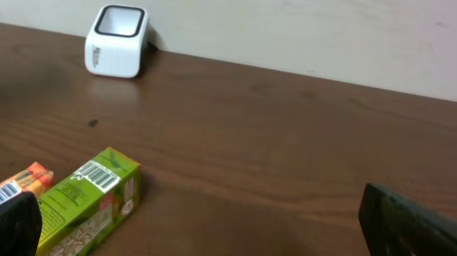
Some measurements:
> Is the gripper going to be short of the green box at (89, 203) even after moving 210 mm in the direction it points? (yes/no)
No
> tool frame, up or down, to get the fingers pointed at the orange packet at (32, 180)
down
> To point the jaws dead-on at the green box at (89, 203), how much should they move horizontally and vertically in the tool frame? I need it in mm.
75 to the left / 90 down
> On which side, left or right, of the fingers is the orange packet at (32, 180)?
left
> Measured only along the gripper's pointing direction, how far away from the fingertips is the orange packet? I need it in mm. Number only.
122
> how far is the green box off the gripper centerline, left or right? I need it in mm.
75 to the left
